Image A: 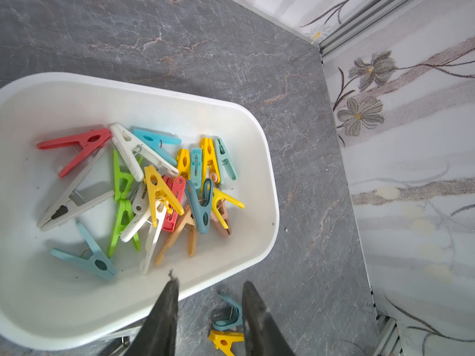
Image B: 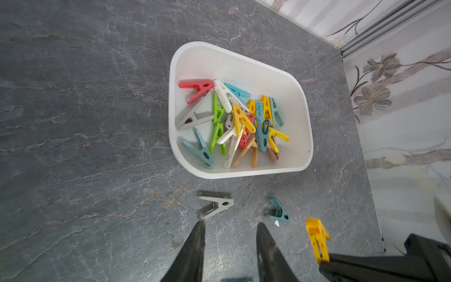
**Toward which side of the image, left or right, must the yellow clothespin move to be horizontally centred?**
Left.

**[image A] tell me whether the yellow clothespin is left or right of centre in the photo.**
Left.

